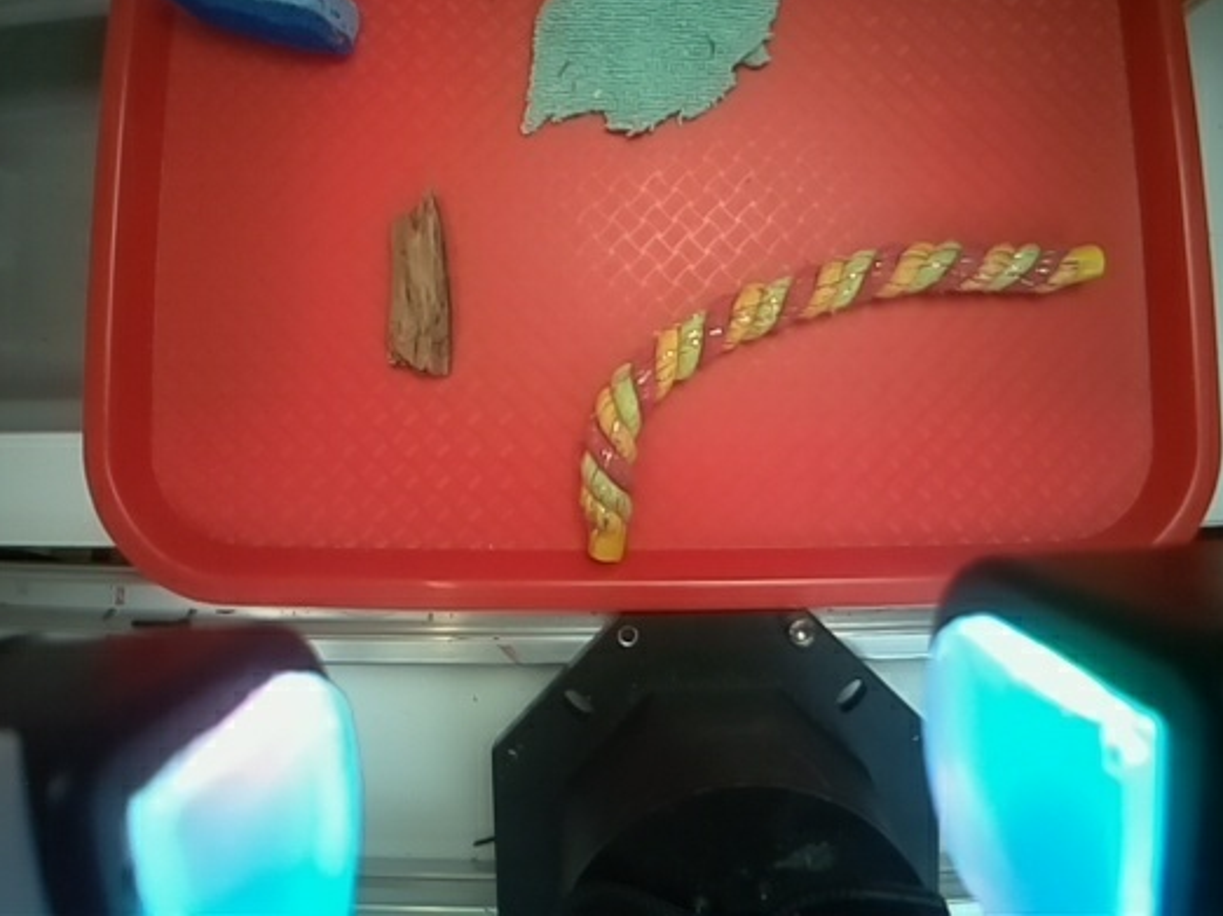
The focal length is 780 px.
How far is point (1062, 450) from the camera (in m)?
0.28
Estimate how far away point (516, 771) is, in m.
0.25
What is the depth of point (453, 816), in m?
0.27
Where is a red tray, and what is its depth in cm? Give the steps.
Position in the image: (636, 568)
Endpoints: (97, 206), (1200, 206)
Apparent size = 1200 − 97 = 1103 px
Actual size ≈ 41.5 cm
Depth = focal length × actual size ÷ apparent size = 780 × 41.5 ÷ 1103 = 29.3 cm
